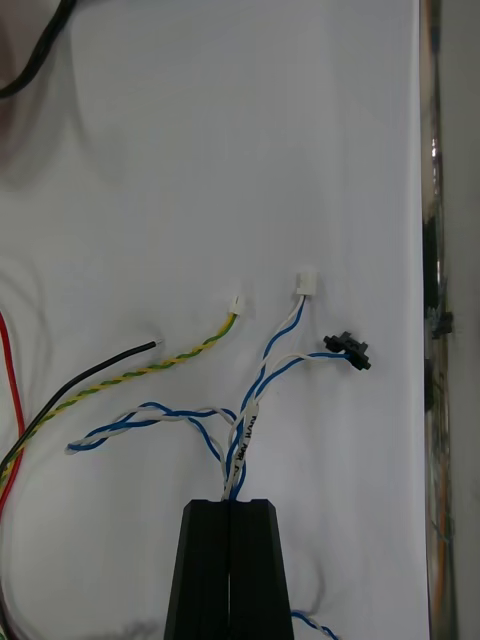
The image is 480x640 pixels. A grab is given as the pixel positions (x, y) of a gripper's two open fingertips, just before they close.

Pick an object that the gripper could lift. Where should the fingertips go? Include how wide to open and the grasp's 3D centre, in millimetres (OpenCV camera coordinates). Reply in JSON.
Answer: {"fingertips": [[90, 328], [127, 396]], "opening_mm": 25, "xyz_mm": [-40, 14, 128]}

